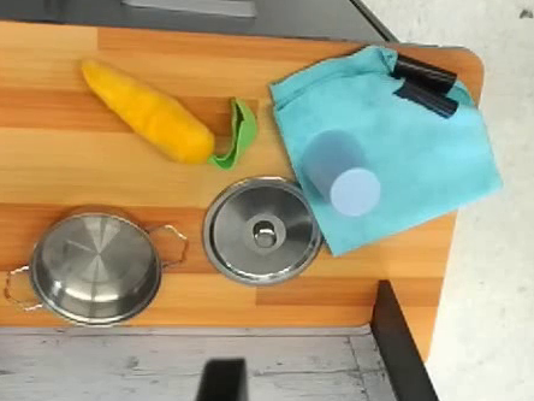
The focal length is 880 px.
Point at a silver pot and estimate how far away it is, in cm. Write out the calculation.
Position in the image: (96, 267)
Opposite edges: (83, 324), (108, 212)
Span in the image = √((108 − 83)² + (324 − 212)²) = 115 px
Real span ≈ 9.2 cm
Distance from the camera = focal length × real span ÷ span in the image = 880 × 9.2 ÷ 115 = 70.4 cm
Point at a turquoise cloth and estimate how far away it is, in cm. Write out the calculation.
Position in the image: (431, 158)
Opposite edges: (293, 173), (473, 102)
Span in the image = √((473 − 293)² + (173 − 102)²) = 193 px
Real span ≈ 14.4 cm
Distance from the camera = focal length × real span ÷ span in the image = 880 × 14.4 ÷ 193 = 65.7 cm
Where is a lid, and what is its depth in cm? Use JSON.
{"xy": [262, 231], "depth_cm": 70.8}
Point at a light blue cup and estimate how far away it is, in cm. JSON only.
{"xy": [342, 171], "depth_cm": 61.5}
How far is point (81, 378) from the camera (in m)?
0.671
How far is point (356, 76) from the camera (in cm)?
63.6
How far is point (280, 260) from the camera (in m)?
0.718
